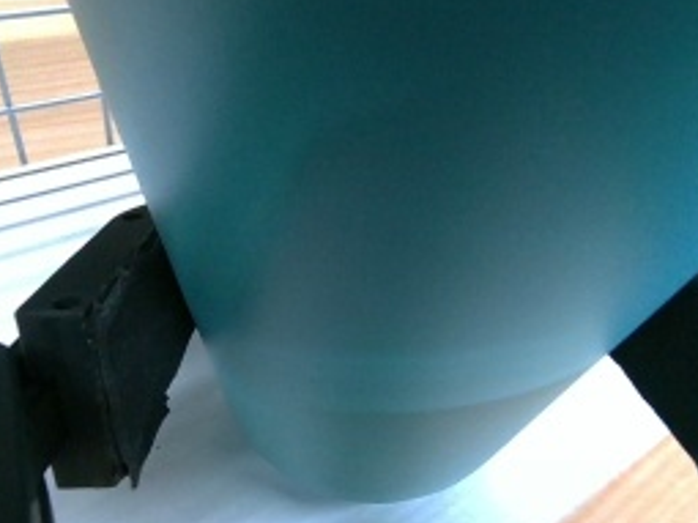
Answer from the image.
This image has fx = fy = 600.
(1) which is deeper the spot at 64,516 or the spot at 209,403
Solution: Probably the spot at 209,403.
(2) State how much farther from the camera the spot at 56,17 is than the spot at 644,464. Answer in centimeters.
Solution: 10.0 cm farther.
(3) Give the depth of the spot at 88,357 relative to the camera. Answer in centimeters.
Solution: 7.3 cm, roughly.
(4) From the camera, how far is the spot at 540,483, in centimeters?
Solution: Around 14.9 cm.
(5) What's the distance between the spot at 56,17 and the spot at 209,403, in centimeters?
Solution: Approximately 20.1 cm.
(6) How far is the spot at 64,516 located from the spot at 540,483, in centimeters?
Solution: Approximately 11.1 cm.
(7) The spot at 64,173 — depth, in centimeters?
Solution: Approximately 18.4 cm.
